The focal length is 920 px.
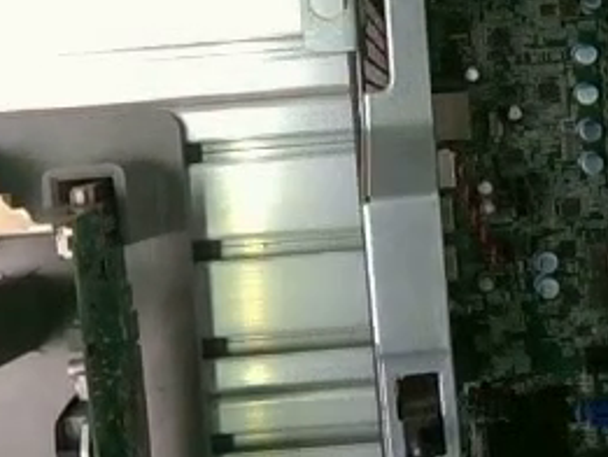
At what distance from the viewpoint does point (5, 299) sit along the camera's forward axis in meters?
0.37

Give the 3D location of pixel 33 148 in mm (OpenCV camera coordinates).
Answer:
(-106, -33, 388)

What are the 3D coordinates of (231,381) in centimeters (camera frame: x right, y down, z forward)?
(-2.8, 6.1, 39.0)

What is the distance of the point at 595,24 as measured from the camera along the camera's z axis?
331 millimetres

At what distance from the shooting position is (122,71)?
382 millimetres

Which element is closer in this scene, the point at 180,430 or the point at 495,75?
the point at 495,75

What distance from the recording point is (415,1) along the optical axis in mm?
212

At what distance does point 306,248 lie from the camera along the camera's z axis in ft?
1.24

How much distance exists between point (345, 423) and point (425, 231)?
0.649 feet

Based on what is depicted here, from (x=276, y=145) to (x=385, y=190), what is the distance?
175 mm

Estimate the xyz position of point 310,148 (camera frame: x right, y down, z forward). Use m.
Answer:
(0.004, -0.032, 0.372)

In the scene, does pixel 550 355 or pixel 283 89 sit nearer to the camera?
pixel 550 355

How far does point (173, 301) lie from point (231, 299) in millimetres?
23

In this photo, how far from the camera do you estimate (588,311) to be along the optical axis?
34.4cm

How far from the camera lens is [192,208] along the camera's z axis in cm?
38.4

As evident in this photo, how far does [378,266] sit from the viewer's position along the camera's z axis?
205mm

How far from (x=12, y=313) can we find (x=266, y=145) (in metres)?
0.11

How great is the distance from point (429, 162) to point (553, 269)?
14.7cm

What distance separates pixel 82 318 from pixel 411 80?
145 mm

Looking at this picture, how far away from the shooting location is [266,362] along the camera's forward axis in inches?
15.20
